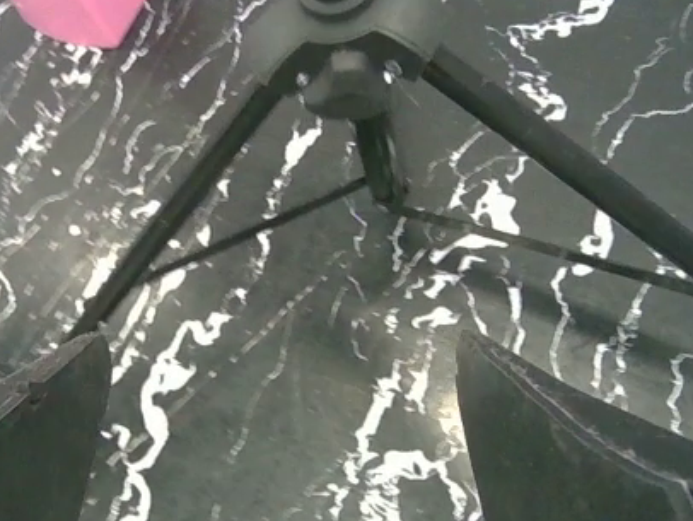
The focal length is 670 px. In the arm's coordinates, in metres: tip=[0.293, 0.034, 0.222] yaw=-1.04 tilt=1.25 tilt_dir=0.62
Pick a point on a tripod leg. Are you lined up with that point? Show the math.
Tripod leg: pixel (448, 74)
Spot straight below the gripper: (388, 449)
Error right in the image ≈ 0.044 m
Error up in the image ≈ 0.101 m
Image right, in the arm's axes = (cos(yaw), sin(yaw)) = (cos(-1.04), sin(-1.04)) = (0.506, -0.862)
Image up, in the arm's axes = (-sin(yaw), cos(yaw)) = (0.862, 0.506)
Move = error right * image right + error up * image up = 0.044 * (0.506, -0.862) + 0.101 * (0.862, 0.506) = (0.109, 0.013) m
New position = tip + move = (0.293, 0.034) + (0.109, 0.013) = (0.402, 0.047) m
Length of the move = sqrt(0.109^2 + 0.013^2) = 0.110 m
Lined up (within 0.02 m)? 0.110 >= 0.02, so no
